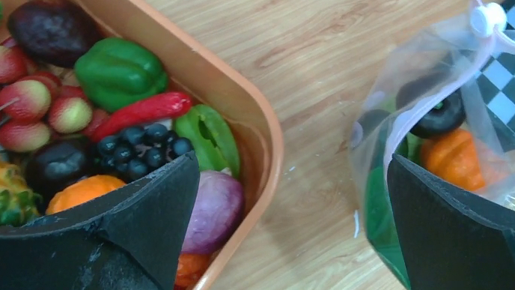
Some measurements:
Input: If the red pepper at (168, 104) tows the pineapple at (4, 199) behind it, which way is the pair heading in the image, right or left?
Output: Right
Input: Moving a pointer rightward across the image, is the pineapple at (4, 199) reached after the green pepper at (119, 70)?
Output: No
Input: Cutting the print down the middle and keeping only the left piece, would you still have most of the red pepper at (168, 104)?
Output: Yes
